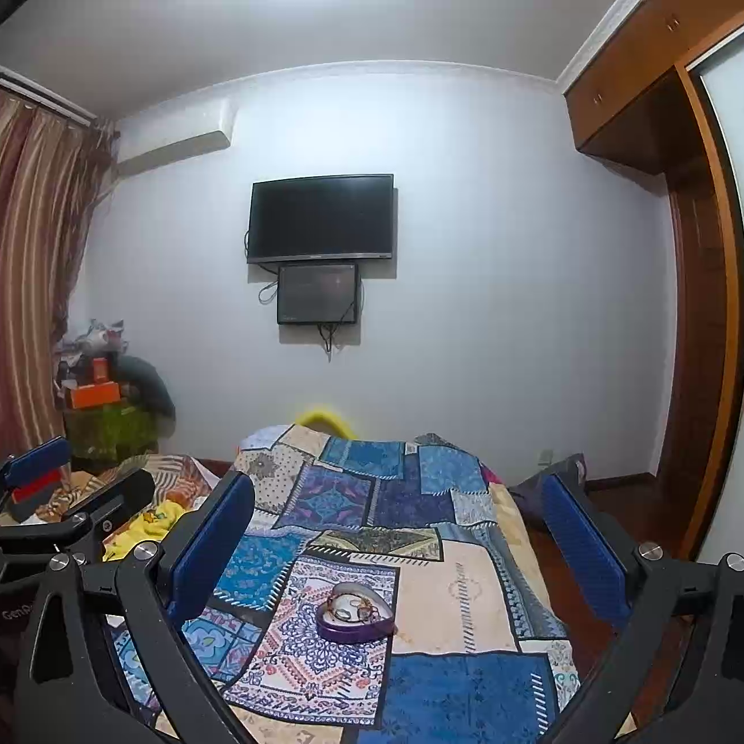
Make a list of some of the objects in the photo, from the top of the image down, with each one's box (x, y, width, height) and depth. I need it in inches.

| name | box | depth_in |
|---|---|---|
| white air conditioner | [118, 98, 118, 79] | 53.2 |
| black television | [247, 174, 147, 90] | 60.3 |
| small black monitor | [277, 264, 82, 61] | 62.6 |
| patchwork bedspread | [113, 425, 466, 319] | 12.8 |
| dark grey pillow | [508, 453, 79, 76] | 60.8 |

